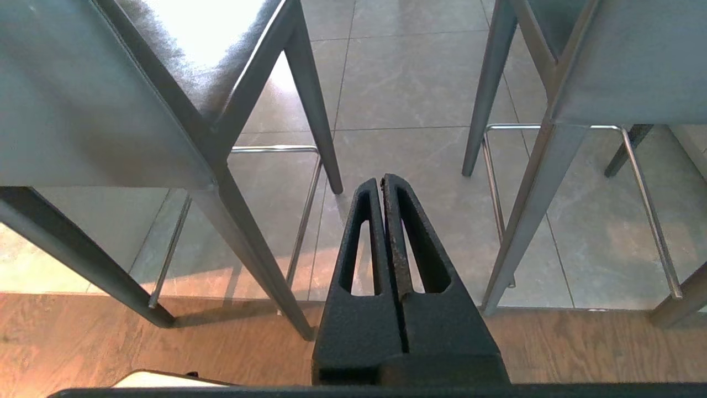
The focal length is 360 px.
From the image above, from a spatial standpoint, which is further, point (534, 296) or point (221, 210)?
point (534, 296)

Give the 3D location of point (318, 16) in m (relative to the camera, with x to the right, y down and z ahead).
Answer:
(-0.182, -0.865, 1.657)

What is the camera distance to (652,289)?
0.77 metres

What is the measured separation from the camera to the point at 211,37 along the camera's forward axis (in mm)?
494

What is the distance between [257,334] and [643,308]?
832mm

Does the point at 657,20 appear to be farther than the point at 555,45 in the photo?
No

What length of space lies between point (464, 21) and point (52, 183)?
60.96 inches

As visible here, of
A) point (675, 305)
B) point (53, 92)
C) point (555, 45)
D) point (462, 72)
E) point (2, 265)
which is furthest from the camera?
point (462, 72)

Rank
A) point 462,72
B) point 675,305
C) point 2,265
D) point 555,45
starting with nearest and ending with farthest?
point 555,45 → point 675,305 → point 2,265 → point 462,72

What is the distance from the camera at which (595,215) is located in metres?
0.89

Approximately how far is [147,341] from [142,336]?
22 millimetres

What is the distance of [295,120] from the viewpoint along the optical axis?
4.043ft

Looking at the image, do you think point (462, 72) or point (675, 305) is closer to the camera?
point (675, 305)

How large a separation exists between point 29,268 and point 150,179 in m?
0.94

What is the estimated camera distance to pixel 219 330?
817 mm

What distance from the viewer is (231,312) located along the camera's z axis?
0.84 meters

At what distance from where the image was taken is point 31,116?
1.012ft

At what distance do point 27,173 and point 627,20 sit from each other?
23.66 inches

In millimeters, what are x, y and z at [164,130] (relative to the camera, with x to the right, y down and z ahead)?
(-172, -64, 313)

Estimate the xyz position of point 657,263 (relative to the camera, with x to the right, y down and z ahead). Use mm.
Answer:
(674, 139, 800)

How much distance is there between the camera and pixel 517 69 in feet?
4.19

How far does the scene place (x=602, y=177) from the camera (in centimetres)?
95.7

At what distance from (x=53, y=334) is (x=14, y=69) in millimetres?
866
